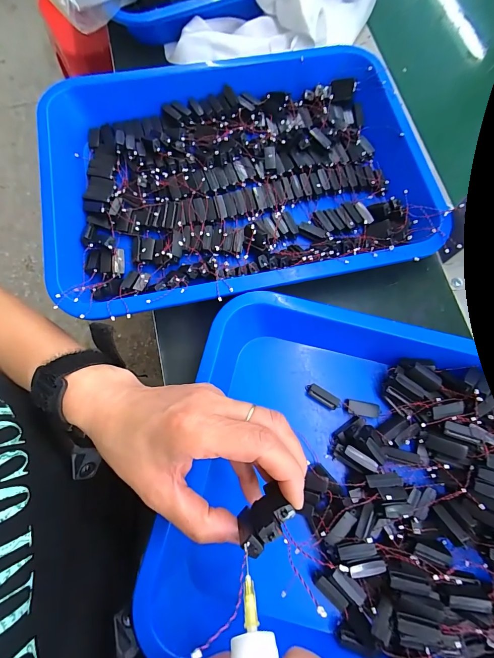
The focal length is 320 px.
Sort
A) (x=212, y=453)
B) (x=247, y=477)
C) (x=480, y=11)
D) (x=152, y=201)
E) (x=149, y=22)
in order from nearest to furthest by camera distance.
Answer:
(x=212, y=453) < (x=247, y=477) < (x=152, y=201) < (x=149, y=22) < (x=480, y=11)

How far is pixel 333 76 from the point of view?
1.182 ft

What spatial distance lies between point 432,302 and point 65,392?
33.6cm

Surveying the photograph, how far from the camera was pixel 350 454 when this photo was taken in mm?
254

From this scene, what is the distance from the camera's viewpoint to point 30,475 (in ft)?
0.704

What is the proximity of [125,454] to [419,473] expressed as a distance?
235mm

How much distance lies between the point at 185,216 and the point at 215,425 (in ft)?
0.754

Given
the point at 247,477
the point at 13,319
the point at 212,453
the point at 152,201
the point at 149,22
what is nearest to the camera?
the point at 212,453

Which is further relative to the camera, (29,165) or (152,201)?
(29,165)

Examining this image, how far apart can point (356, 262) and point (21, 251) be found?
4.029 ft

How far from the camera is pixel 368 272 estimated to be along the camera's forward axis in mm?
328

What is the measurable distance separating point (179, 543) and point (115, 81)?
43.1 cm

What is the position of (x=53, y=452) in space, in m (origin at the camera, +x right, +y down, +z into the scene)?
(-0.148, 0.094, 0.241)

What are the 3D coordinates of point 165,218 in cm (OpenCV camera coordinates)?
(-8.2, -11.0, 31.6)

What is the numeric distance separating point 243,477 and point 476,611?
0.190 metres

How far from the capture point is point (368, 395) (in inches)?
11.45

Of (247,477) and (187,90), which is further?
(187,90)

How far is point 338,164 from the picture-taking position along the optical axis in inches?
13.73

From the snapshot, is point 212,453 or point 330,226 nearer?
point 212,453

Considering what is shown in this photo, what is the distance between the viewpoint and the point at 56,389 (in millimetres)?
220

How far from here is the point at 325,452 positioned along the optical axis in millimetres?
278

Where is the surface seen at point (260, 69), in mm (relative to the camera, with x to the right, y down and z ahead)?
(15, -286, 349)

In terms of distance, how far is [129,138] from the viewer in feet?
1.115
